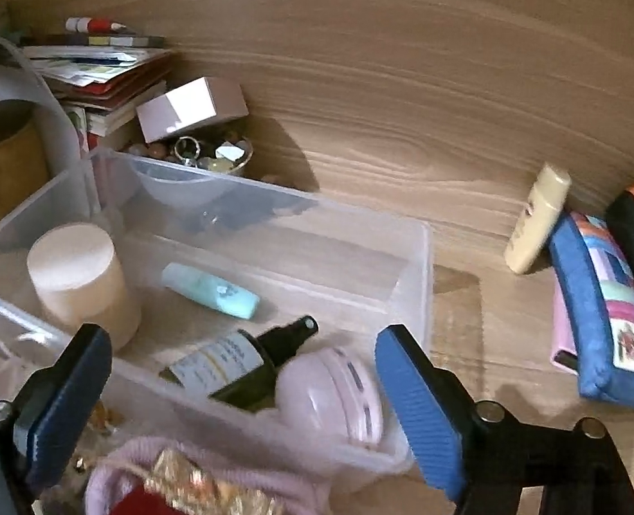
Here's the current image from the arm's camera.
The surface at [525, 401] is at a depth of 24.1 cm.
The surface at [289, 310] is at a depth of 27.9 cm.
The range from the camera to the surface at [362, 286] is 29.2 cm.
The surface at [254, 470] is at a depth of 16.6 cm.
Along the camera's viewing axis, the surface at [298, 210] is 26.2 cm out.
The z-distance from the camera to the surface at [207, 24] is 30.0 cm.
